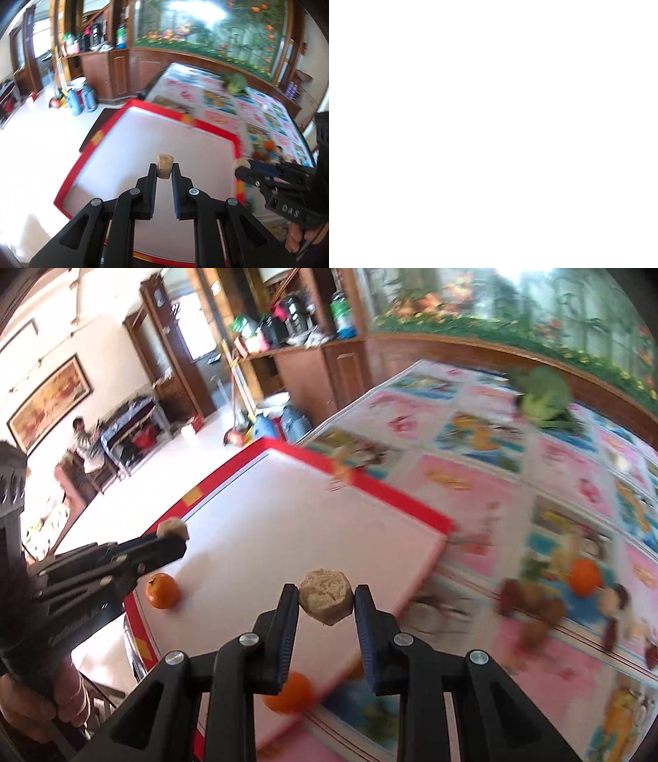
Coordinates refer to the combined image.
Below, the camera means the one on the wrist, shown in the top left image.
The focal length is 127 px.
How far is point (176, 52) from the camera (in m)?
1.07
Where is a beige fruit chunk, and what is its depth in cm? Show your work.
Location: (165, 166)
Endpoints: (164, 179), (165, 154)
Size in pixels = sqrt((165 - 164)^2 + (179 - 154)^2) = 25 px
True size: about 2.4 cm
Distance from the camera = focal length * true size / size in pixels = 127 * 2.4 / 25 = 12.2 cm
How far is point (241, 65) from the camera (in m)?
1.05
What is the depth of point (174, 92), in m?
0.39
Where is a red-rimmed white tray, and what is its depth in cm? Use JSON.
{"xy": [144, 142], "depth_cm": 23.0}
